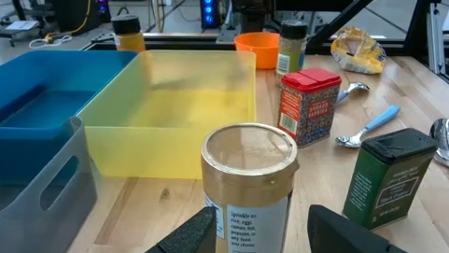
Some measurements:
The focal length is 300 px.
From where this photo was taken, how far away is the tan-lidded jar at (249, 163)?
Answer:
0.173 m
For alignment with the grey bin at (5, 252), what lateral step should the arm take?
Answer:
0.157 m left
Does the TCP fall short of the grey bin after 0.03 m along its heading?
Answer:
Yes
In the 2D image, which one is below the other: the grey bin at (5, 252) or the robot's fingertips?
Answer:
The grey bin at (5, 252)
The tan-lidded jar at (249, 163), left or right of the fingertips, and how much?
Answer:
0.002 m left
